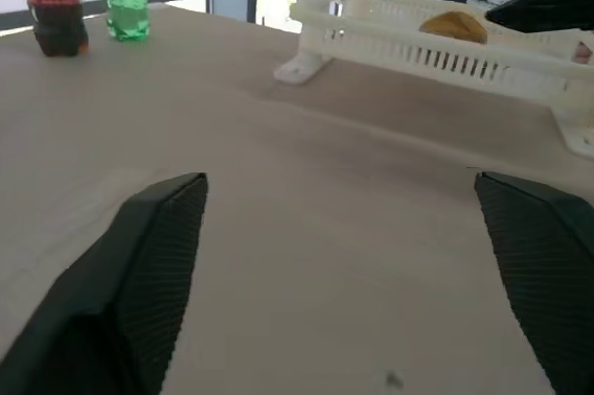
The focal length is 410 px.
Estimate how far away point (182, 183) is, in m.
0.090
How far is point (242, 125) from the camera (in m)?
0.389
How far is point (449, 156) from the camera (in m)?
0.384
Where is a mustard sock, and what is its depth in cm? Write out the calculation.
Pixel: (453, 25)
Opposite edges: (428, 19), (486, 30)
Size in the image = √((486 − 428)² + (30 − 19)²) = 59 px
True size ≈ 6.7 cm
Distance = focal length × true size ÷ size in the image = 410 × 6.7 ÷ 59 = 46.6 cm
